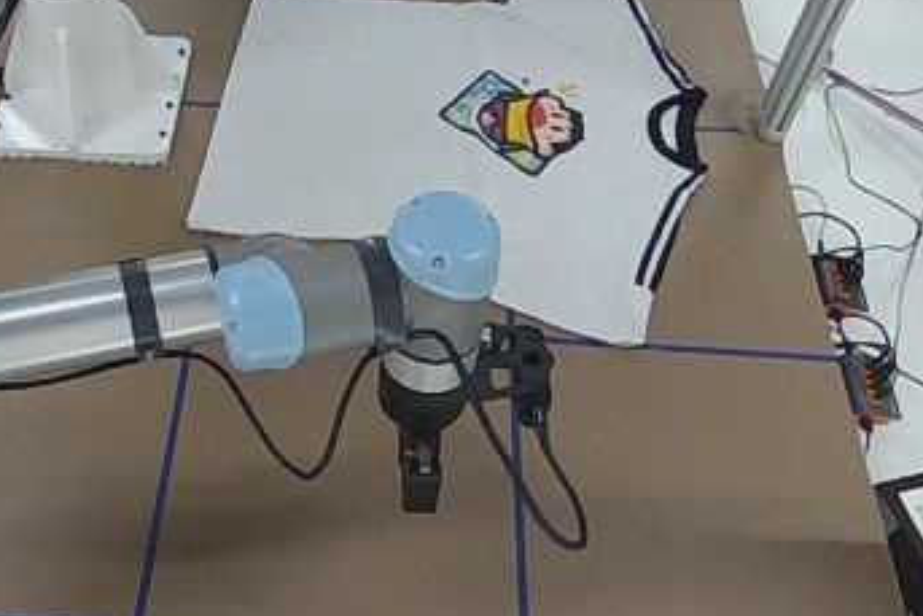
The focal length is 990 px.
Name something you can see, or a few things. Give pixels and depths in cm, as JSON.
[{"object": "orange grey usb hub", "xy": [840, 281], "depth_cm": 137.9}]
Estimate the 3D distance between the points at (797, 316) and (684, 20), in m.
0.607
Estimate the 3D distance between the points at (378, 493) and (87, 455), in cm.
33.5
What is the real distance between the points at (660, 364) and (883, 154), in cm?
67.8
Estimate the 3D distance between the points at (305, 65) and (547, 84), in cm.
36.9
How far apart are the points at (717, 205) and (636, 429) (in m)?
0.397
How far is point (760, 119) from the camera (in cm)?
142.7
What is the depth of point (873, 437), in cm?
126.4
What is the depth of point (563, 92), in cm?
149.4
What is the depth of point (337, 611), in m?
1.032
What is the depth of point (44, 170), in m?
1.401
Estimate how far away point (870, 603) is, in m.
1.040
